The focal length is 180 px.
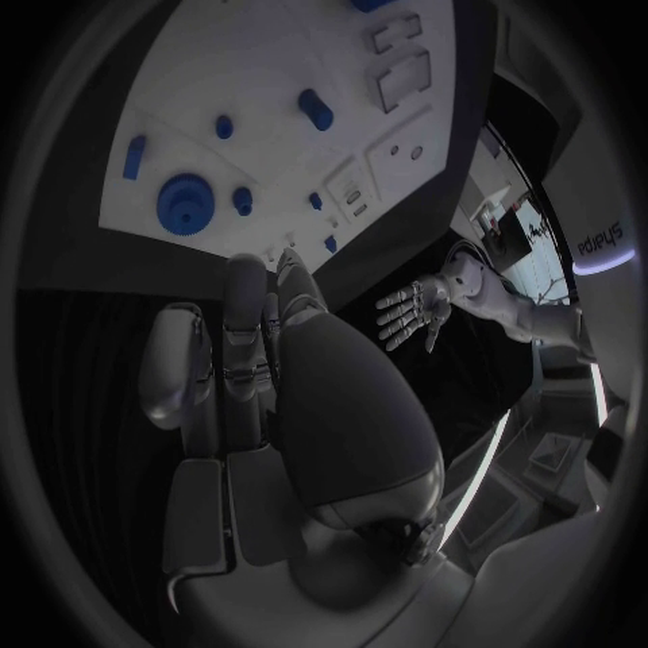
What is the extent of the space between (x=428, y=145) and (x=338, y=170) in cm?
16.4

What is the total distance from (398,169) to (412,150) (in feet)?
0.112

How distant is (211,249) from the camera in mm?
221

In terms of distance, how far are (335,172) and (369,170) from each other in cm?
6.0

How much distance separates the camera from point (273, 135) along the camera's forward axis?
0.131 m

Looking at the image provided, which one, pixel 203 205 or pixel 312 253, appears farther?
pixel 312 253

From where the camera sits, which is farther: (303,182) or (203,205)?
(303,182)

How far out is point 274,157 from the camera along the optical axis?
152mm

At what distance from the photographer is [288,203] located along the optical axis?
22.6 centimetres

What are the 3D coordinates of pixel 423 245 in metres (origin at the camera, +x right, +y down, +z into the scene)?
(0.396, -0.238, 0.606)

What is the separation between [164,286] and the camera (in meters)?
0.220

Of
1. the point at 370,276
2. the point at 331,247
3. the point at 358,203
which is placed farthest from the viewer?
the point at 370,276

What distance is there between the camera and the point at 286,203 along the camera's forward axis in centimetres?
22.5

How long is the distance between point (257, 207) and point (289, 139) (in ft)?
0.283

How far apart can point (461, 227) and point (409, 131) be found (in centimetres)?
150.8

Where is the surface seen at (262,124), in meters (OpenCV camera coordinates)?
(-0.051, -0.139, 0.117)

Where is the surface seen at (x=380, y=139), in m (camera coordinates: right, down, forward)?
(0.079, -0.194, 0.185)

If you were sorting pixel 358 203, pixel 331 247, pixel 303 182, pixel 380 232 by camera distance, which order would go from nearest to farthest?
pixel 303 182, pixel 358 203, pixel 331 247, pixel 380 232

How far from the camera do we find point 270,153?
14.6cm

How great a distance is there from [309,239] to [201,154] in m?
0.218

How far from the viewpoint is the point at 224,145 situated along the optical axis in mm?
116

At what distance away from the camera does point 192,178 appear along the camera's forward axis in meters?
0.128

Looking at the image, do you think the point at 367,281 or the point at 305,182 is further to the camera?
the point at 367,281
